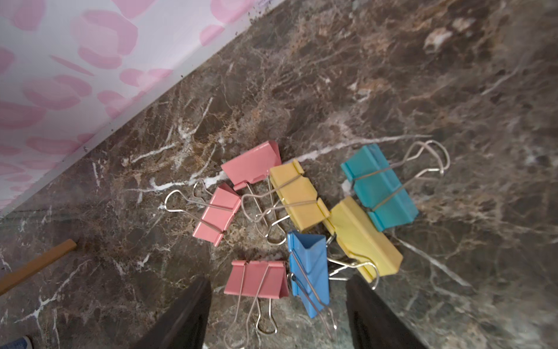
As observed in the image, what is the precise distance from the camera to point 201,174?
210 mm

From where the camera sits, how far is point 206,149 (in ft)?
0.685

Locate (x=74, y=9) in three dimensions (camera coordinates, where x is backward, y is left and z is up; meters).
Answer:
(-0.177, 0.187, 0.140)

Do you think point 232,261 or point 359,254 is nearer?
point 359,254

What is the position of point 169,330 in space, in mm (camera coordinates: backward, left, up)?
(-62, 35, -46)

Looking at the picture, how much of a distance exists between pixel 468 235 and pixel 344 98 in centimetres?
11.7

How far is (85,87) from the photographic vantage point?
249mm

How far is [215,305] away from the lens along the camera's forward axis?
0.193m

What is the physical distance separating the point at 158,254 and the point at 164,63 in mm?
221

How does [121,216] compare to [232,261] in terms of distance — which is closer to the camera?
[232,261]

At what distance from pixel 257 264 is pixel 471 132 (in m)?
0.176

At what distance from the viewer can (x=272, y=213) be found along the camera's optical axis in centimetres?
17.6

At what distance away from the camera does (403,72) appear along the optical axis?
5.65 inches

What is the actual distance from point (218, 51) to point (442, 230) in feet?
0.804

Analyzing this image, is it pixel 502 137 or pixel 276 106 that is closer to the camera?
pixel 502 137

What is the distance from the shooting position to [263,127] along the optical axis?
18.4 centimetres

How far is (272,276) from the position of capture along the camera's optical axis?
159 millimetres
